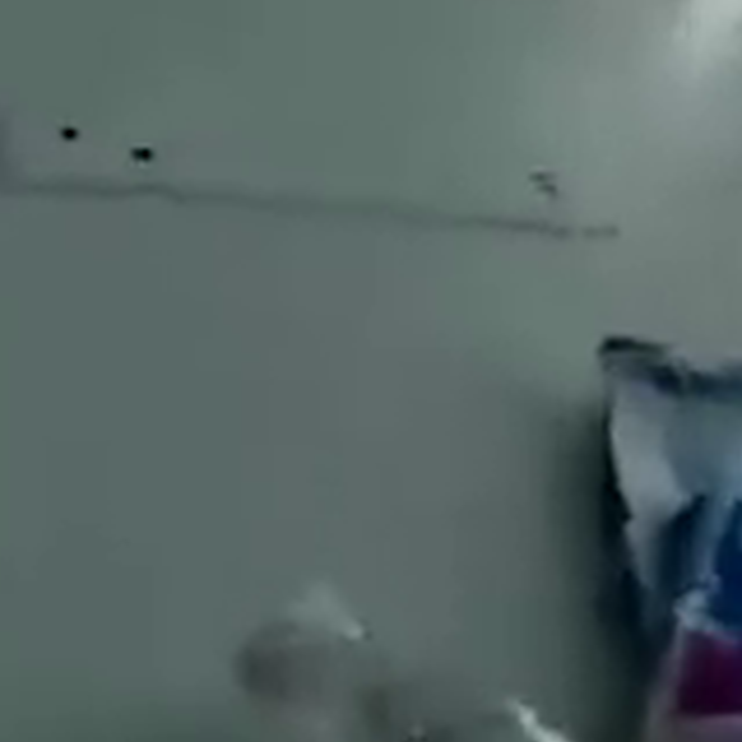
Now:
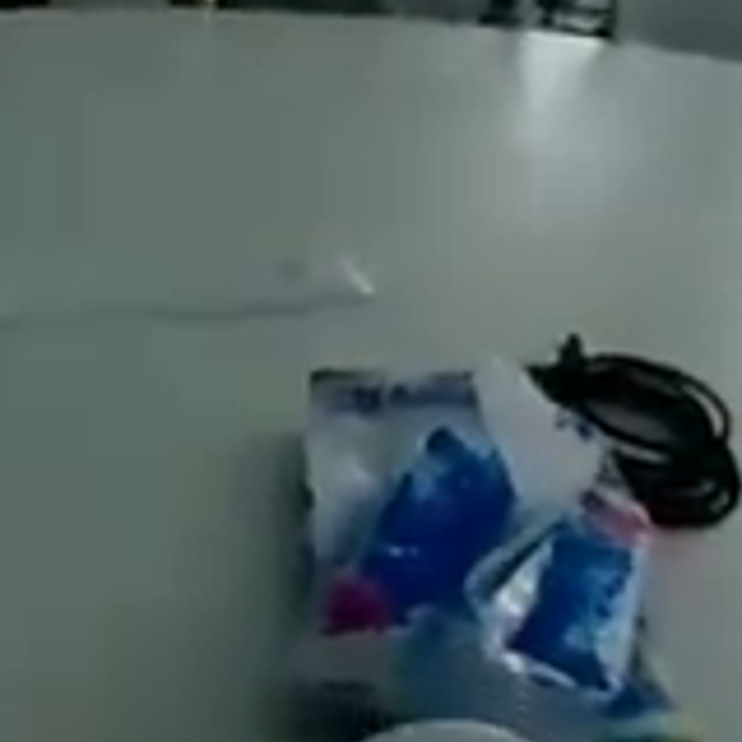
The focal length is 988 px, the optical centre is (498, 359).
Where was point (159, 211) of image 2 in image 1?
[393, 87]
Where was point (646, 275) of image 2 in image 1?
out of view
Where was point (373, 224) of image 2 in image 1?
[627, 152]
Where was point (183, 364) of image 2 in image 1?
[443, 293]
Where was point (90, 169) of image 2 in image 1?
[306, 18]
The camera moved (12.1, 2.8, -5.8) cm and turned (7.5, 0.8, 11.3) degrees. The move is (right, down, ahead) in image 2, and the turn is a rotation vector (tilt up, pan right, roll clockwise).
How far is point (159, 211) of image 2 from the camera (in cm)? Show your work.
Same point in image 1: (393, 87)
Lens distortion: too large to triangulate
Depth: about 55.9 cm
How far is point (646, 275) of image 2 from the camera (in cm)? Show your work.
Same point in image 1: out of view, so can't triangulate
Depth: about 59.8 cm
